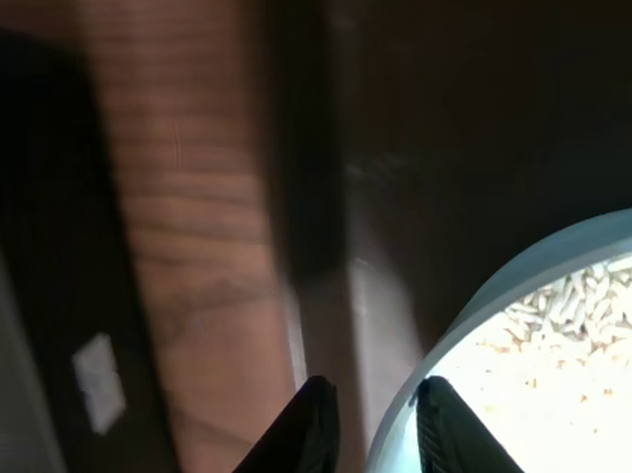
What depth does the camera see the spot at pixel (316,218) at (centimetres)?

Its depth is about 12 centimetres.

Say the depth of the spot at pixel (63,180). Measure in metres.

It's about 0.12 metres away.

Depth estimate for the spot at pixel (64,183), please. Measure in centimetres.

The camera is 12 centimetres from the spot at pixel (64,183).

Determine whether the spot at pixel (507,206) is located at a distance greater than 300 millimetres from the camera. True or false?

false

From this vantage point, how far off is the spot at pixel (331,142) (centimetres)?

It's roughly 12 centimetres from the lens.

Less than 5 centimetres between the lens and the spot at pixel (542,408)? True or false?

false

